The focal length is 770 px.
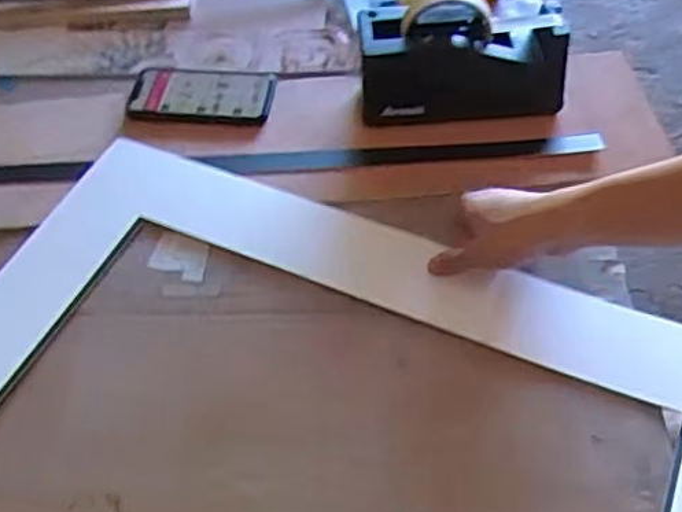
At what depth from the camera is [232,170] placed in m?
0.758

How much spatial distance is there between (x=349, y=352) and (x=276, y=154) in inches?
9.09

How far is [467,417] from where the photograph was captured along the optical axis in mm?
598

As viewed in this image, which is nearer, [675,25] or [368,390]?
[368,390]

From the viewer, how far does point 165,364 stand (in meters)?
0.639

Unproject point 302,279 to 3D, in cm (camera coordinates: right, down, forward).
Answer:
(-3.4, 2.0, 67.5)

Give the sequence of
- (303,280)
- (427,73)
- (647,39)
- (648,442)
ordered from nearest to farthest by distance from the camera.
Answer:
(648,442) < (303,280) < (427,73) < (647,39)

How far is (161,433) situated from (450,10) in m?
0.457

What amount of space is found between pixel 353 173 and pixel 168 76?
24.1cm

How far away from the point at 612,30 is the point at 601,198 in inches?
70.93

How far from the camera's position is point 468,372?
0.619 meters

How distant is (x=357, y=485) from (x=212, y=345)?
0.174m

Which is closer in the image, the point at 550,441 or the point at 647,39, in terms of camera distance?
the point at 550,441

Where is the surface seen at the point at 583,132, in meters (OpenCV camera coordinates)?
(0.237, -0.121, 0.758)

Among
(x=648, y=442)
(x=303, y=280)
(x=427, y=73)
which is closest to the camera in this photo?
(x=648, y=442)

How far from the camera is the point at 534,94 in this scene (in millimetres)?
768

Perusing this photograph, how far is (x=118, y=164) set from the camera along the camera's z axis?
0.758 metres

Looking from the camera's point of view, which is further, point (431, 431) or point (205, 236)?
point (205, 236)

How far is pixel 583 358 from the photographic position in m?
0.614

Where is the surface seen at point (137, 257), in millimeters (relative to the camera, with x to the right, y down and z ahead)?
(-183, 1, 695)

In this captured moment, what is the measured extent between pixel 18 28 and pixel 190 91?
0.848ft

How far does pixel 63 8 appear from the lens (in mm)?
918

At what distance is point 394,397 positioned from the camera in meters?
0.612
